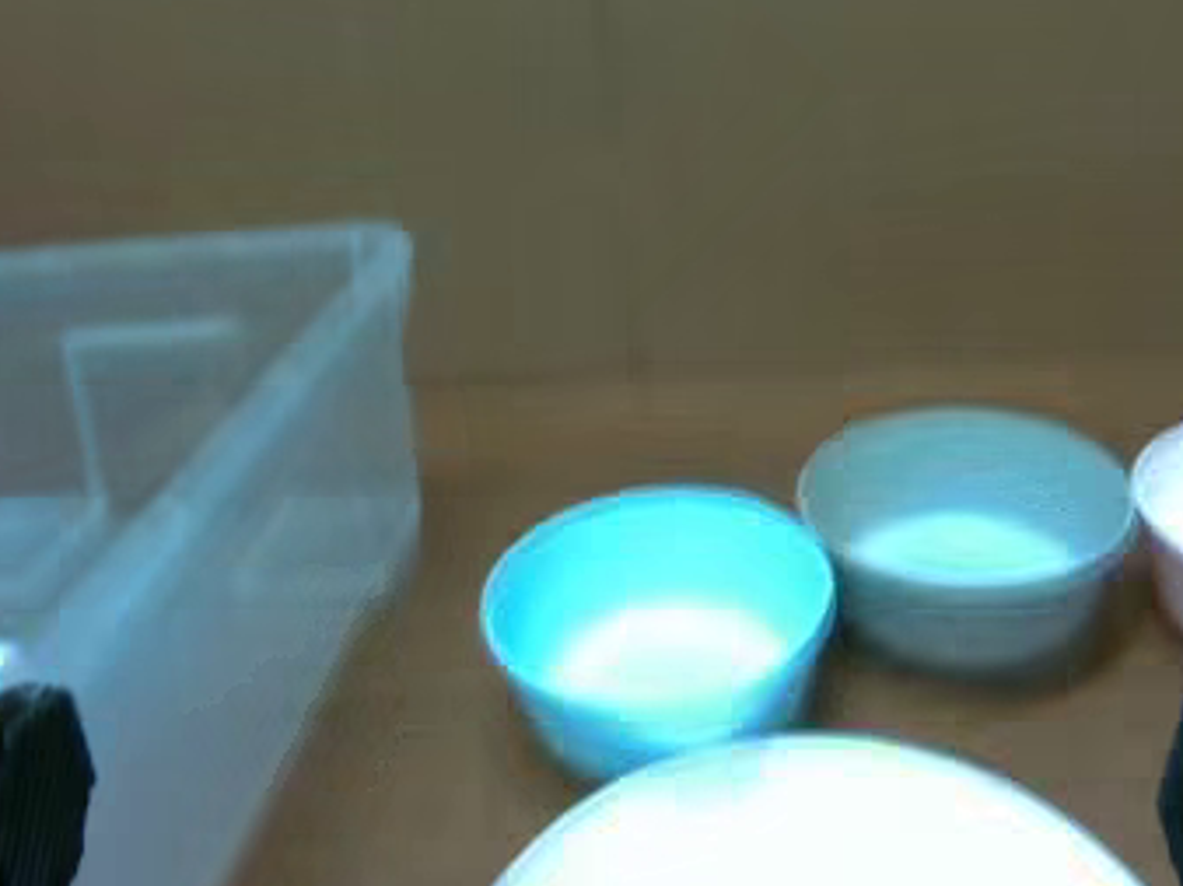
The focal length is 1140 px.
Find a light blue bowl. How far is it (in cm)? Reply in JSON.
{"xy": [663, 600], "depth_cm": 44.9}
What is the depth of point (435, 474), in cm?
58.1
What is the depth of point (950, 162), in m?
0.581
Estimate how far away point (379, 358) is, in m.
0.448
